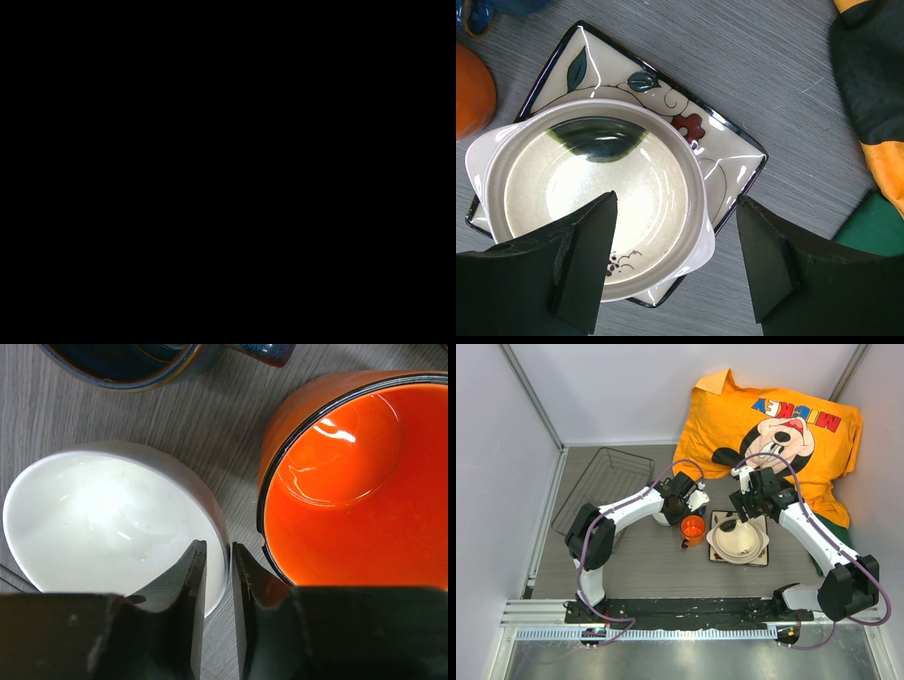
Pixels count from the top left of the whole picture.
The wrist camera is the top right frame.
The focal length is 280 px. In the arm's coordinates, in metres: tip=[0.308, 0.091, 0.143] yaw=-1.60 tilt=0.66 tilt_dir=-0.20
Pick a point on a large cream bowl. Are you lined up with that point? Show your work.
Large cream bowl: at (580, 183)
Going straight down, the gripper lands at: (663, 165)
Gap right in the image ≈ -0.072 m
Gap up in the image ≈ -0.017 m
Image right, in the arm's axes = (cos(yaw), sin(yaw)) = (cos(-1.60), sin(-1.60)) = (-0.029, -1.000)
Image up, in the arm's axes = (-sin(yaw), cos(yaw)) = (1.000, -0.029)
Move = gap right * image right + gap up * image up = -0.072 * (-0.029, -1.000) + (-0.017) * (1.000, -0.029) = (-0.015, 0.072) m
Goal = tip + move = (0.308, 0.091) + (-0.015, 0.072) = (0.293, 0.163) m
Distance to move = sqrt((-0.015)^2 + 0.072^2) = 0.074 m
Lined up (within 0.02 m)? 0.074 >= 0.02, so no
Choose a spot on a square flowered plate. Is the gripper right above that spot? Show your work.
Square flowered plate: at (729, 150)
Going straight down, the gripper lands at: (663, 165)
Gap right in the image ≈ 0.065 m
Gap up in the image ≈ 0.009 m
Image right, in the arm's axes = (cos(yaw), sin(yaw)) = (cos(-1.60), sin(-1.60)) = (-0.029, -1.000)
Image up, in the arm's axes = (-sin(yaw), cos(yaw)) = (1.000, -0.029)
Move = gap right * image right + gap up * image up = 0.065 * (-0.029, -1.000) + 0.009 * (1.000, -0.029) = (0.007, -0.065) m
Goal = tip + move = (0.308, 0.091) + (0.007, -0.065) = (0.315, 0.026) m
Distance to move = sqrt(0.007^2 + (-0.065)^2) = 0.065 m
Lined up (within 0.02 m)? 0.065 >= 0.02, so no
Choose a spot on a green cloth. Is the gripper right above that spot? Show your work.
Green cloth: at (876, 231)
Going straight down, the gripper lands at: (663, 165)
Gap right in the image ≈ 0.243 m
Gap up in the image ≈ -0.085 m
Image right, in the arm's axes = (cos(yaw), sin(yaw)) = (cos(-1.60), sin(-1.60)) = (-0.029, -1.000)
Image up, in the arm's axes = (-sin(yaw), cos(yaw)) = (1.000, -0.029)
Move = gap right * image right + gap up * image up = 0.243 * (-0.029, -1.000) + (-0.085) * (1.000, -0.029) = (-0.092, -0.241) m
Goal = tip + move = (0.308, 0.091) + (-0.092, -0.241) = (0.216, -0.150) m
Distance to move = sqrt((-0.092)^2 + (-0.241)^2) = 0.258 m
Lined up (within 0.02 m)? 0.258 >= 0.02, so no
